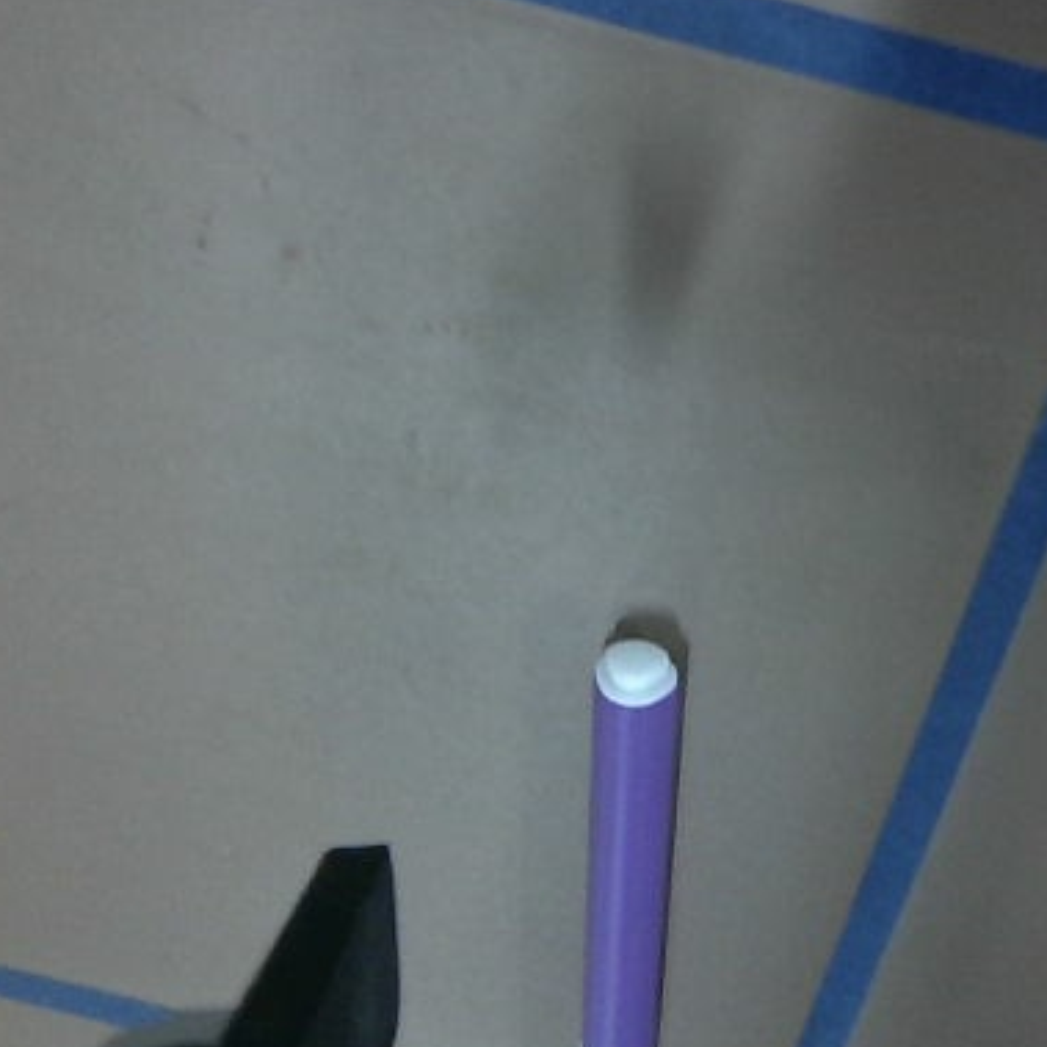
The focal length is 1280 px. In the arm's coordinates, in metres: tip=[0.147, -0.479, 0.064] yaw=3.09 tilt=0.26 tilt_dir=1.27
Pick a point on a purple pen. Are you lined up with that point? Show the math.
Purple pen: at (636, 700)
Where the gripper would land: (776, 578)
Error right in the picture ≈ -0.025 m
Error up in the picture ≈ -0.018 m
Picture right, in the arm's axes = (cos(yaw), sin(yaw)) = (cos(3.09), sin(3.09)) = (-0.999, 0.052)
Picture up, in the arm's axes = (-sin(yaw), cos(yaw)) = (-0.052, -0.999)
Move = error right × picture right + error up × picture up = -0.025 × (-0.999, 0.052) + (-0.018) × (-0.052, -0.999) = (0.026, 0.017) m
Goal = tip + move = (0.147, -0.479) + (0.026, 0.017) = (0.173, -0.462) m
Distance to move = √(0.026² + 0.017²) = 0.031 m
Lined up (within 0.02 m)? 0.031 ≥ 0.02, so no
